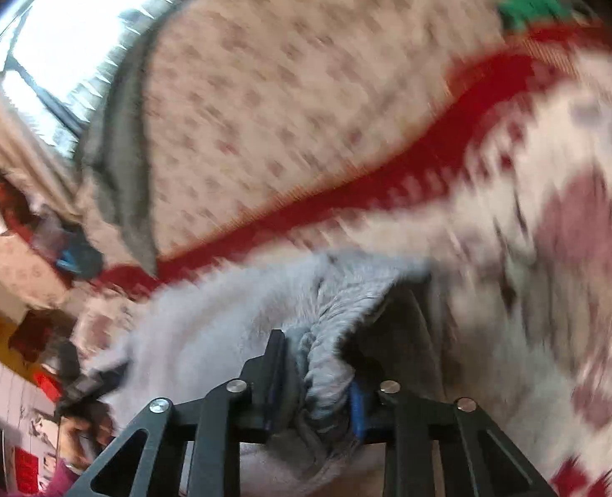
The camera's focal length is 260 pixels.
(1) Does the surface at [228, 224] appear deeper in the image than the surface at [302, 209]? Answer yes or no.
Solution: yes
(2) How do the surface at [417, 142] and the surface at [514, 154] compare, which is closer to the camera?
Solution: the surface at [514, 154]
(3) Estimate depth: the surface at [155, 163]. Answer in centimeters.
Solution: 54.3 centimetres
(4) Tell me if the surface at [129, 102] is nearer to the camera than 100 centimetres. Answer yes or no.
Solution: yes
